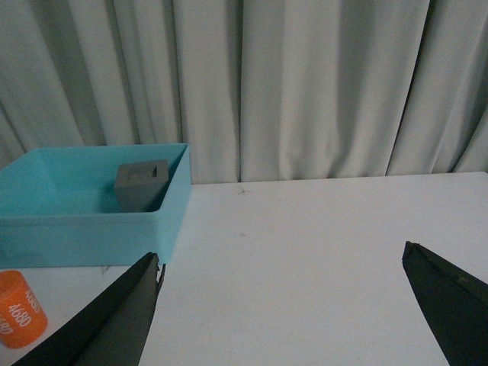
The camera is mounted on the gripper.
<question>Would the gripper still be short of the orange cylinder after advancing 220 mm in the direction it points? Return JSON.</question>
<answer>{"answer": false}</answer>
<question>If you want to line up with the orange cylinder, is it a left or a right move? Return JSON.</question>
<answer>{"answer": "left"}</answer>
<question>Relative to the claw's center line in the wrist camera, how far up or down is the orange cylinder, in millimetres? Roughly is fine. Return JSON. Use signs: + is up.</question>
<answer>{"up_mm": -228}</answer>
